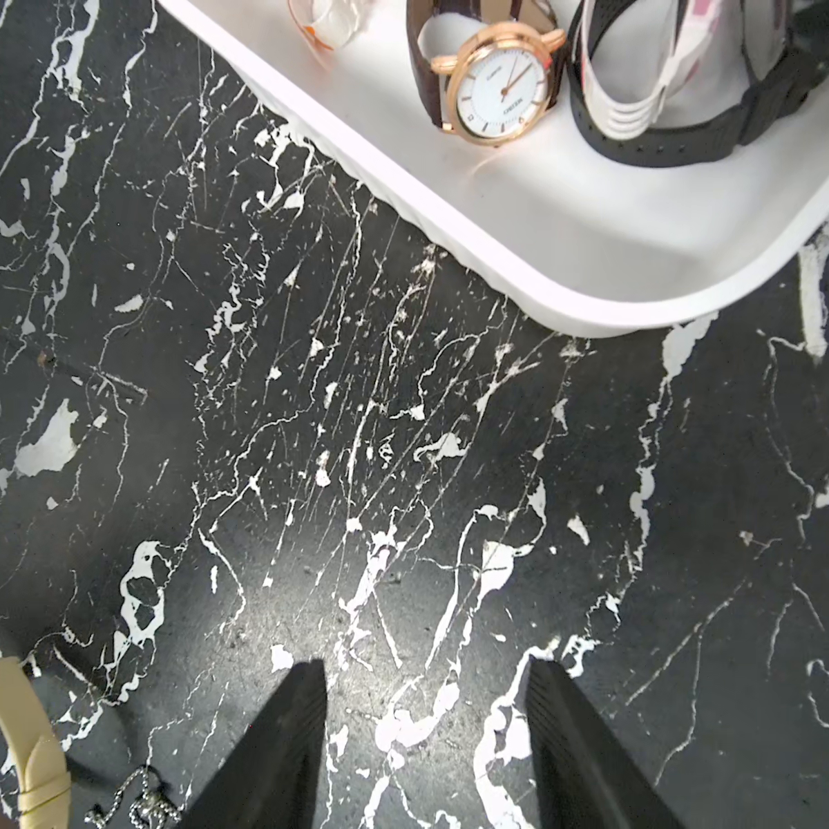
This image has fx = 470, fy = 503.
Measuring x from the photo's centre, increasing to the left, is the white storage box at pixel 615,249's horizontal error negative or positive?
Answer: negative
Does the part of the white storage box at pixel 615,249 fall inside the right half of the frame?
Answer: yes
